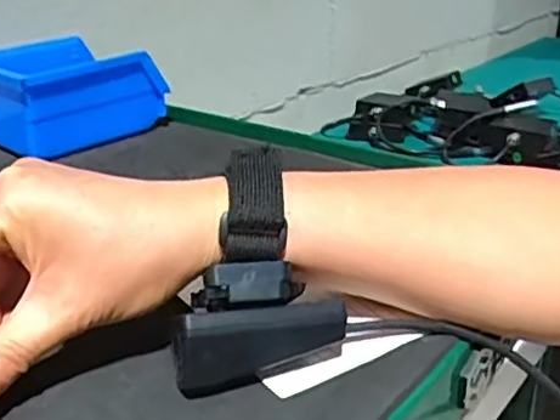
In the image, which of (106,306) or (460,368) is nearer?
(106,306)

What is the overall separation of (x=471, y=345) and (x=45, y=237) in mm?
194

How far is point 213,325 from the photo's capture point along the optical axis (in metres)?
0.27

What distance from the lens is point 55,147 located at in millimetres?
555

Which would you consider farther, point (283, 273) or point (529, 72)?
point (529, 72)

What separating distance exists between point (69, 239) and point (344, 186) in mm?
120

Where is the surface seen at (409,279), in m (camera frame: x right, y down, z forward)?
(0.056, 0.030, 0.305)

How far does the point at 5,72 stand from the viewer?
52.7 centimetres

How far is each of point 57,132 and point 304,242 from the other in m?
0.33

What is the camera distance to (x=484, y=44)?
5.160 feet

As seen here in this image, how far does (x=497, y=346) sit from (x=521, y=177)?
0.08 m

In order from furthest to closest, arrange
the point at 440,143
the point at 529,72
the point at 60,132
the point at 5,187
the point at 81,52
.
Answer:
the point at 529,72, the point at 440,143, the point at 81,52, the point at 60,132, the point at 5,187

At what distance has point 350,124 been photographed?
1.03 meters

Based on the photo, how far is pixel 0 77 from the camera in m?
0.53

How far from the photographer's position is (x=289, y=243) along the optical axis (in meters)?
0.29

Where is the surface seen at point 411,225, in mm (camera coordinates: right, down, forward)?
(57, 7, 307)

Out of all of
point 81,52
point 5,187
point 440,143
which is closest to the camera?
point 5,187

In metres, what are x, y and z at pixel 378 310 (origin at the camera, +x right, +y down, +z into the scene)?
(0.047, 0.048, 0.336)

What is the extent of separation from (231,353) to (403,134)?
0.78m

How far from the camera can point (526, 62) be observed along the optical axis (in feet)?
4.89

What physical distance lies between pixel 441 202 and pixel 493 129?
66.2cm

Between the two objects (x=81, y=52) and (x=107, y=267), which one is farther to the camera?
(x=81, y=52)

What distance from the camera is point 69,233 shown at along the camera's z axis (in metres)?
0.27
